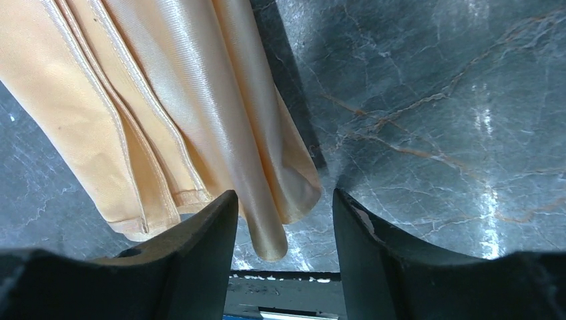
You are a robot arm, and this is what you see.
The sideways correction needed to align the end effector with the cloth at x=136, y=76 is 7.2 centimetres left.
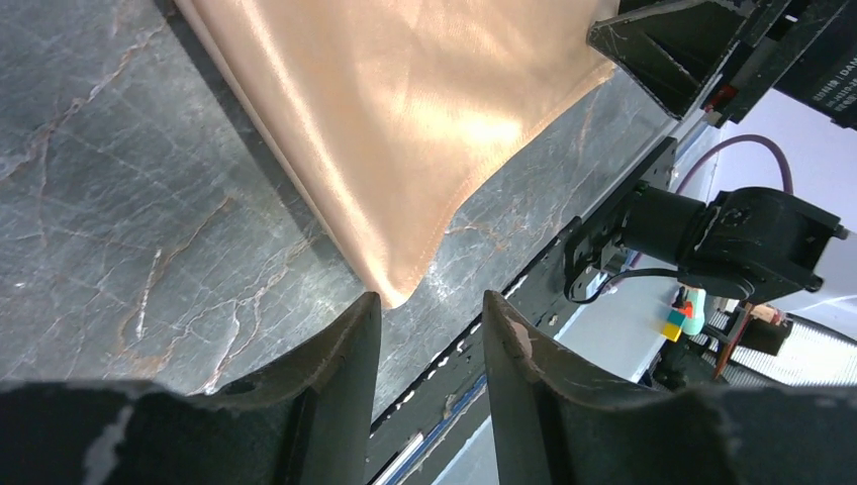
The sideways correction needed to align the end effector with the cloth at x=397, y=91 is 1.3 centimetres left.
